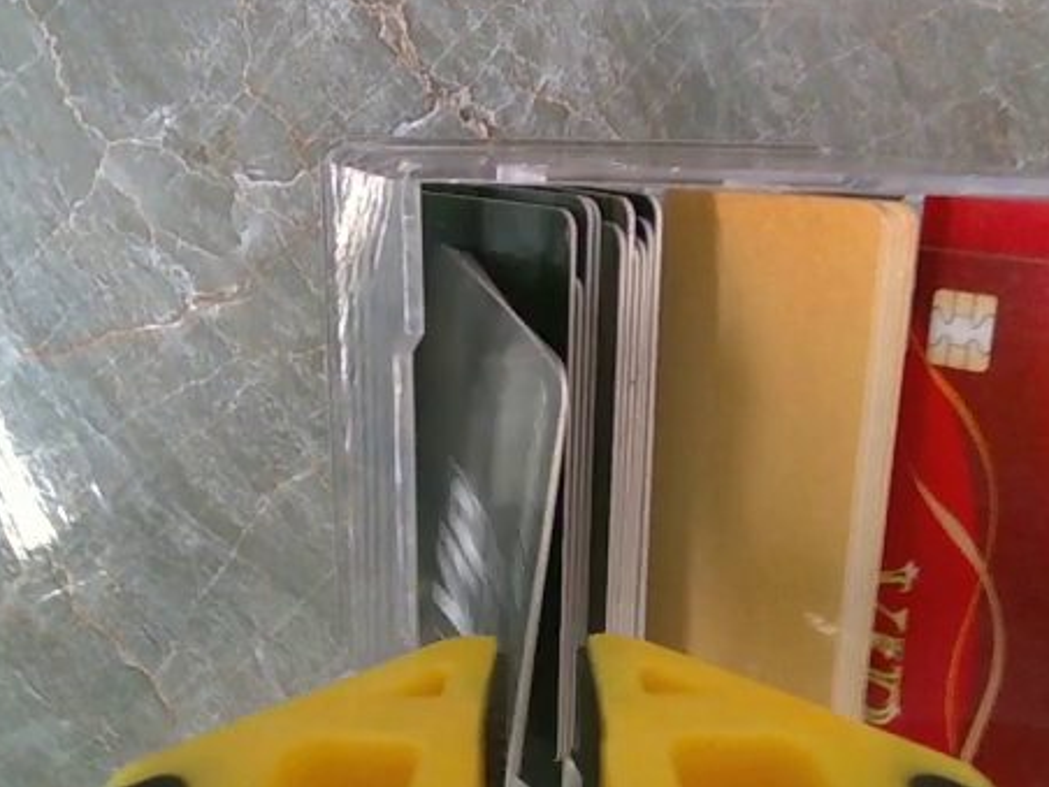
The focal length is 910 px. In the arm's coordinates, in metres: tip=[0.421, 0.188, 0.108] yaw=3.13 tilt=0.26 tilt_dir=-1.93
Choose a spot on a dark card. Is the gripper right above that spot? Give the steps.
Dark card: pixel (500, 484)
Spot straight below the gripper: (524, 539)
Error right in the picture ≈ -0.003 m
Error up in the picture ≈ 0.006 m
Picture right, in the arm's axes = (cos(yaw), sin(yaw)) = (cos(3.13), sin(3.13)) = (-1.000, 0.012)
Picture up, in the arm's axes = (-sin(yaw), cos(yaw)) = (-0.012, -1.000)
Move = error right × picture right + error up × picture up = -0.003 × (-1.000, 0.012) + 0.006 × (-0.012, -1.000) = (0.003, -0.006) m
New position = tip + move = (0.421, 0.188) + (0.003, -0.006) = (0.424, 0.182) m
Length of the move = √(0.003² + (-0.006)²) = 0.007 m
Lined up (within 0.02 m)? 0.007 < 0.02, so yes
